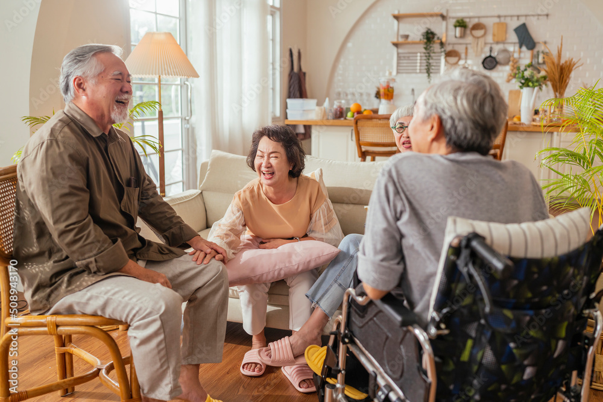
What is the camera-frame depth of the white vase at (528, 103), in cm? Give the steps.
Opposite edges: (530, 87), (527, 124)
Real span parallel to the image plane: about 36.0 cm
Apparent span = sqrt((530 - 527)^2 + (124 - 87)^2) = 37 px
Focal length: about 490 px
Distance = focal length * real span / apparent span = 490 * 36.0 / 37 = 476.8 cm
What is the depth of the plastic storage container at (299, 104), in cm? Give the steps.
Opposite edges: (286, 104), (316, 104)
Real span parallel to the image plane: about 33.3 cm
Apparent span = 316 - 286 = 30 px
Distance = focal length * real span / apparent span = 490 * 33.3 / 30 = 543.9 cm
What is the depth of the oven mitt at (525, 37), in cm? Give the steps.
Opposite edges: (518, 25), (531, 49)
Real span parallel to the image plane: about 34.1 cm
Apparent span = sqrt((531 - 518)^2 + (49 - 25)^2) = 27 px
Distance = focal length * real span / apparent span = 490 * 34.1 / 27 = 618.9 cm
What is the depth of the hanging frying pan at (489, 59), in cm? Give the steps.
Opposite edges: (491, 47), (482, 65)
Real span parallel to the image plane: about 25.3 cm
Apparent span = sqrt((491 - 482)^2 + (65 - 47)^2) = 20 px
Distance = focal length * real span / apparent span = 490 * 25.3 / 20 = 619.9 cm
